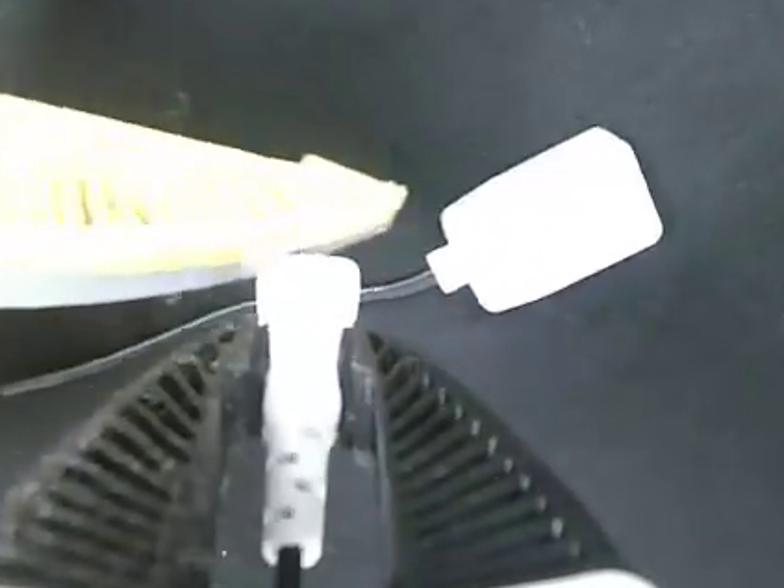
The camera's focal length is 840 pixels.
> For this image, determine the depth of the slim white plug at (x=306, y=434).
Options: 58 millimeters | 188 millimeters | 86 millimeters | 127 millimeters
127 millimeters
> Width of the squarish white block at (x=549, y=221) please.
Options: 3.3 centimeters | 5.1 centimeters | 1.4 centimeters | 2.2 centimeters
3.3 centimeters
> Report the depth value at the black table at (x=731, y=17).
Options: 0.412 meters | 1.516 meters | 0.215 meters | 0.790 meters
0.215 meters
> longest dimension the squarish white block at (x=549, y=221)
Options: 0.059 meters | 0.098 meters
0.059 meters
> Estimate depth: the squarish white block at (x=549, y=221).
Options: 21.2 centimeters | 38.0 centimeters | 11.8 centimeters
21.2 centimeters
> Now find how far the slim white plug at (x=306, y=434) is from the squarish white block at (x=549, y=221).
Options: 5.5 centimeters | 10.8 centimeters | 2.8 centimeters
10.8 centimeters
